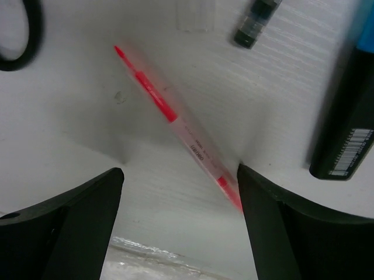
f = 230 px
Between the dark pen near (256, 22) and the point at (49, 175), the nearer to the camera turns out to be the dark pen near (256, 22).
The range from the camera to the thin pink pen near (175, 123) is 13.1 centimeters.
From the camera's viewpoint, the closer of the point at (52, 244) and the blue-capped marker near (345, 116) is the point at (52, 244).
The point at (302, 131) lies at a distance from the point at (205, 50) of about 7.0 centimeters.
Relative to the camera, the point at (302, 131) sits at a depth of 12.8 centimeters.
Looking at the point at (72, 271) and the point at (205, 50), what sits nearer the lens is the point at (72, 271).
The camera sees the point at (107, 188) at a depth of 12.1 centimeters.
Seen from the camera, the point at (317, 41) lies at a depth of 10.1 centimeters.
